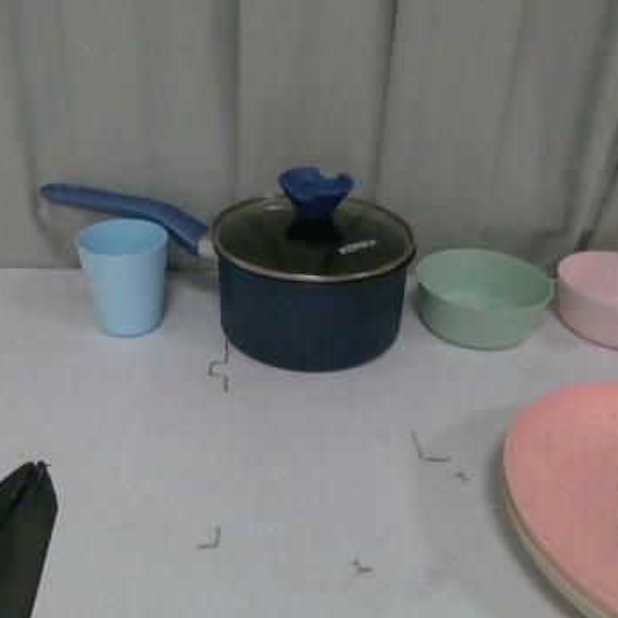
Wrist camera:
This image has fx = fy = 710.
Distance from the fingertips to the pink plate near (578, 444): 0.431m.
